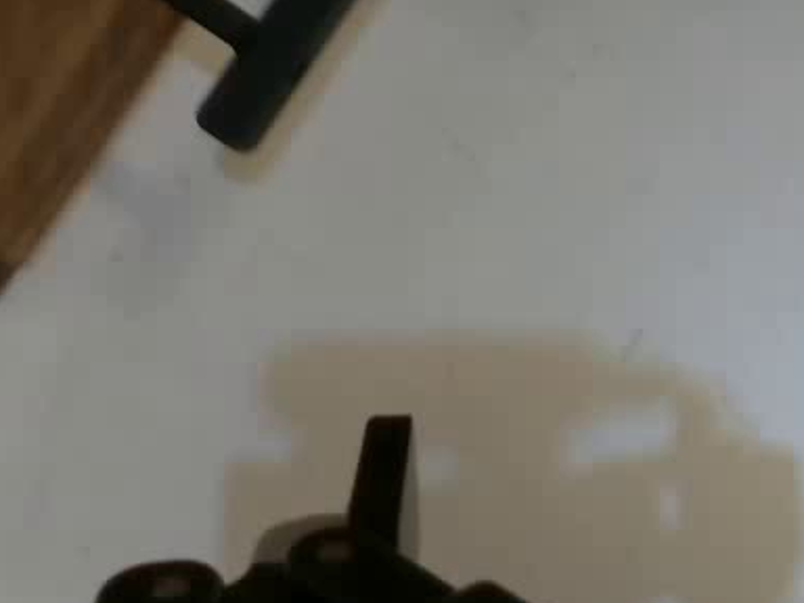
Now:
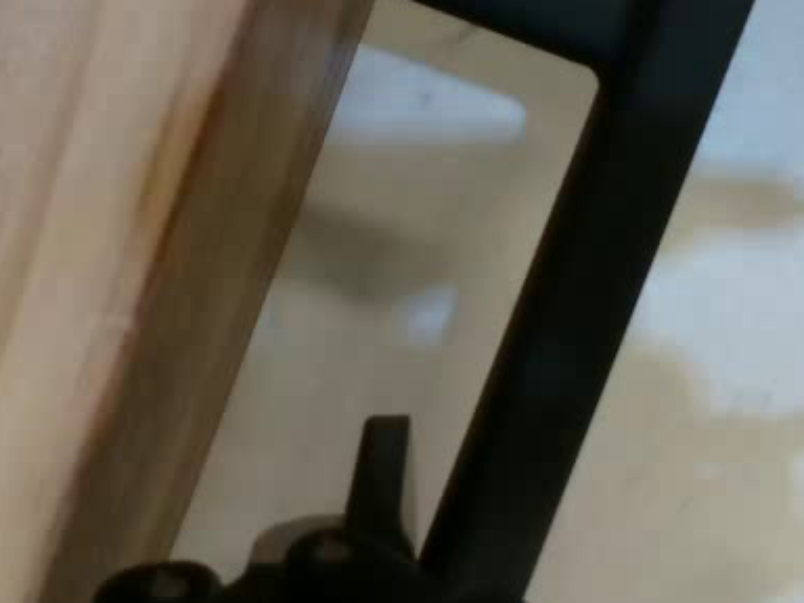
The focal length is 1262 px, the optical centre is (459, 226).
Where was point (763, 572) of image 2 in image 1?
out of view
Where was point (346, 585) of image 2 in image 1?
on the gripper
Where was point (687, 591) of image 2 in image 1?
out of view
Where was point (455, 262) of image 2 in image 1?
out of view
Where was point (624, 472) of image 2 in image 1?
out of view
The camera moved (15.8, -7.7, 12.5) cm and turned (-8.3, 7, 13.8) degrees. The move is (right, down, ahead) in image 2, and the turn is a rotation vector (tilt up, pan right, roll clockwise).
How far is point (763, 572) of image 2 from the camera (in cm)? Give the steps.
Same point in image 1: out of view, so can't triangulate
Estimated depth ≈ 24.3 cm
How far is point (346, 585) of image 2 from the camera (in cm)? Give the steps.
Same point in image 1: it moves with the camera, so can't triangulate
Estimated depth ≈ 11.8 cm
